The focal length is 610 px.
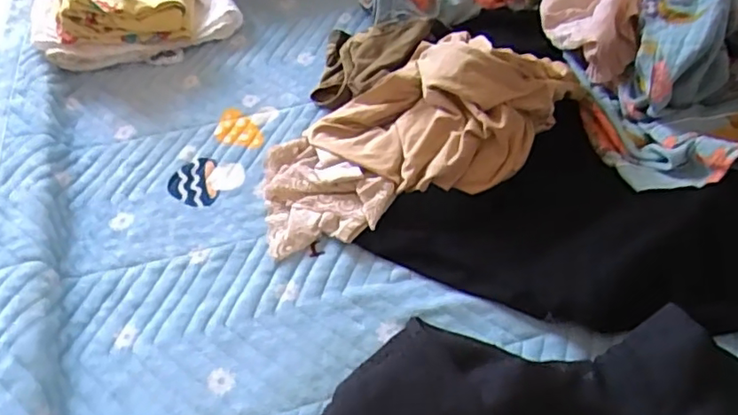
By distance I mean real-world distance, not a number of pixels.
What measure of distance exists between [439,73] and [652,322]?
0.309 meters

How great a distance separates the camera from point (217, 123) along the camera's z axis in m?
0.729

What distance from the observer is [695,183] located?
0.575 m

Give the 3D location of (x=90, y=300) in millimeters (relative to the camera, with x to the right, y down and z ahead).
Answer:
(-263, 88, 573)

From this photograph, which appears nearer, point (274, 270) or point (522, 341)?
point (522, 341)

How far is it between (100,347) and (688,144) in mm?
577

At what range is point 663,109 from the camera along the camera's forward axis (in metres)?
0.630

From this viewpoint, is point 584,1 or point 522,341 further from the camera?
point 584,1

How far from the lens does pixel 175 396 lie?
19.94 inches

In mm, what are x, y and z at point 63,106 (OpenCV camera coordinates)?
(-365, -120, 724)

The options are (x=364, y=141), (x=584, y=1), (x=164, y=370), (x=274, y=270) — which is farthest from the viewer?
(x=584, y=1)

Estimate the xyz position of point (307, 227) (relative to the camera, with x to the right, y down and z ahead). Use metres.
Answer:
(-0.062, 0.020, 0.608)

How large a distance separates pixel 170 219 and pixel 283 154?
0.138 m

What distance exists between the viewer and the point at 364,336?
53.4 centimetres

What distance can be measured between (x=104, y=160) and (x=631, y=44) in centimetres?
60.9

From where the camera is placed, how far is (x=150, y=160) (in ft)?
2.281

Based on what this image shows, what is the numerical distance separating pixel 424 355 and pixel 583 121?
1.134ft

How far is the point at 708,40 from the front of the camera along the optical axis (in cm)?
60.0

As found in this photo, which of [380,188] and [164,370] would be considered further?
[380,188]

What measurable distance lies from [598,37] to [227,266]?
1.472ft

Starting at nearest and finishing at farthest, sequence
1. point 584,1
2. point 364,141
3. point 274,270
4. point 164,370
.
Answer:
point 164,370 < point 274,270 < point 364,141 < point 584,1

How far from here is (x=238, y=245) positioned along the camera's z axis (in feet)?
2.005

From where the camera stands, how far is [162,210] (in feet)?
2.121
